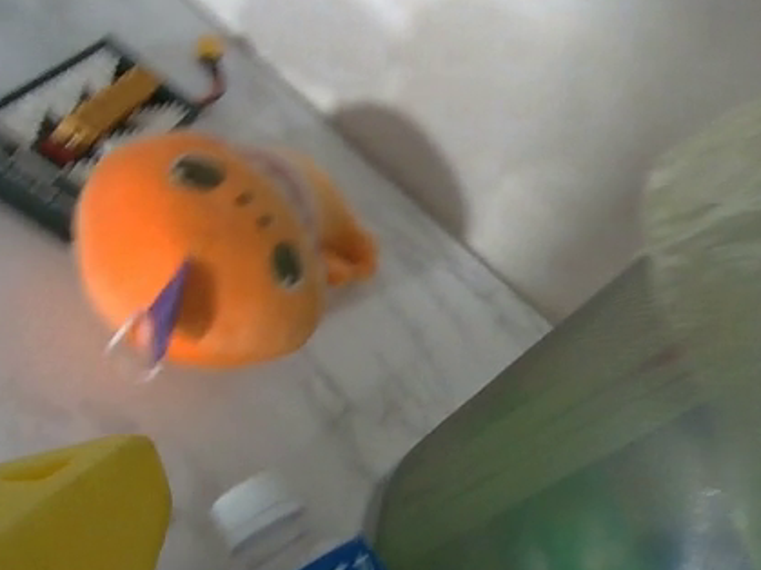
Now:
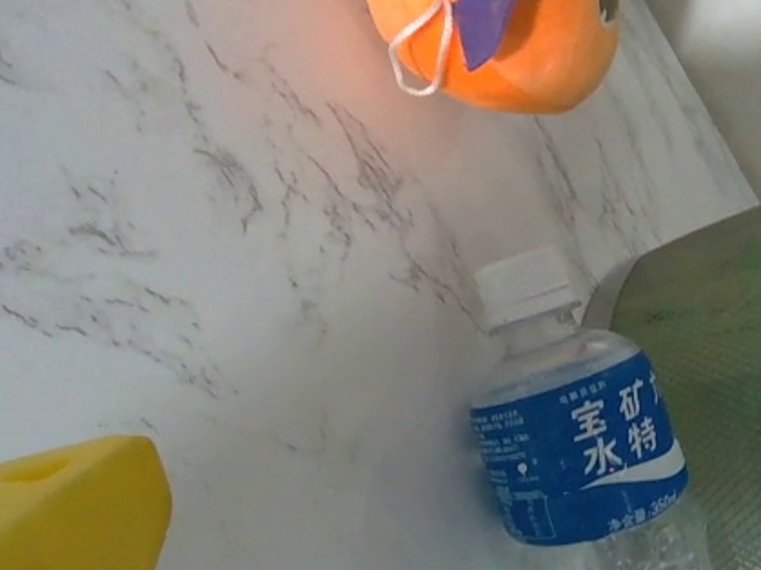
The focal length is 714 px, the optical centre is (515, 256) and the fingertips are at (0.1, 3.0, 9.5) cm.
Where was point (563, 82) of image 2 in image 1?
[265, 337]
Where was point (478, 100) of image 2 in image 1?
[204, 366]
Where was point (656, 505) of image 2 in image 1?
out of view
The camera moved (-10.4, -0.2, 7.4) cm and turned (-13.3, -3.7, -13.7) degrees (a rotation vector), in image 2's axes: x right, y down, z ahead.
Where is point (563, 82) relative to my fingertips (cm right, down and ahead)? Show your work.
Same point in image 1: (265, 337)
Lens distortion: small
Corrected for the turn = (265, 337) rotated by (13.3, 3.7, 13.7) degrees = (321, 116)
Parallax in x = 321 - 563 = -242 px
Pixels from centre = 321 - 515 = -194 px
Depth = (focal length * move right - pixels from centre * move ahead) / parallax = (714 * (-10.4) - (-194) * 7.4) / (-242) = (-7425.6 - (-1435.6)) / (-242) = -5990 / (-242) = 24.8 cm
Right of the camera = (x - centre x) * depth / focal length = (563 - 515) * 24.8 / 714 = 1.7 cm
Down from the camera = (y - centre y) * depth / focal length = (82 - 256) * 24.8 / 714 = -6.0 cm
Offset = (right, down, depth) - fingertips = (1.7, -6.0, 24.8) - (0.1, 3.0, 9.5) = (1.6, -9.0, 15.3) cm
Would the fingertips close on that exact spot? no
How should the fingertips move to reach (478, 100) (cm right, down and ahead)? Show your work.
Same point in image 1: (204, 366)
Lens distortion: small
Corrected for the turn = (204, 366) rotated by (13.3, 3.7, 13.7) degrees = (259, 130)
Parallax in x = 259 - 478 = -219 px
Pixels from centre = 259 - 515 = -256 px
Depth = (focal length * move right - pixels from centre * move ahead) / parallax = (714 * (-10.4) - (-256) * 7.4) / (-219) = (-7425.6 - (-1894.4)) / (-219) = -5531.2 / (-219) = 25.3 cm
Right of the camera = (x - centre x) * depth / focal length = (478 - 515) * 25.3 / 714 = -1.3 cm
Down from the camera = (y - centre y) * depth / focal length = (100 - 256) * 25.3 / 714 = -5.5 cm
Offset = (right, down, depth) - fingertips = (-1.3, -5.5, 25.3) - (0.1, 3.0, 9.5) = (-1.4, -8.5, 15.8) cm
Would the fingertips close on that exact spot? no
